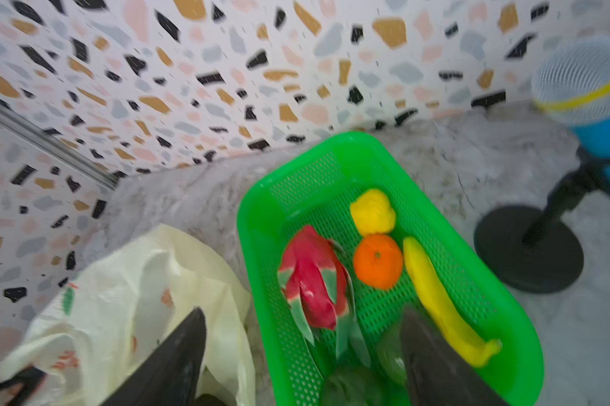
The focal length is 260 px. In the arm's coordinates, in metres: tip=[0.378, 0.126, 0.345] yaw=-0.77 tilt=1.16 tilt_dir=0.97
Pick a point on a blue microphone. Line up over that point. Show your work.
Blue microphone: at (592, 107)
Spot straight below the gripper: (383, 367)
Error right in the image ≈ 0.181 m
Error up in the image ≈ 0.118 m
Image right, in the arm's axes = (cos(yaw), sin(yaw)) = (cos(-0.77), sin(-0.77)) = (0.718, -0.696)
Image up, in the arm's axes = (-sin(yaw), cos(yaw)) = (0.696, 0.718)
Move = error right × image right + error up × image up = 0.181 × (0.718, -0.696) + 0.118 × (0.696, 0.718) = (0.212, -0.041) m
New position = tip + move = (0.378, 0.126) + (0.212, -0.041) = (0.590, 0.085) m
Length of the move = √(0.212² + (-0.041)²) = 0.216 m
Lined up already (within 0.02 m)? 0.216 ≥ 0.02, so no
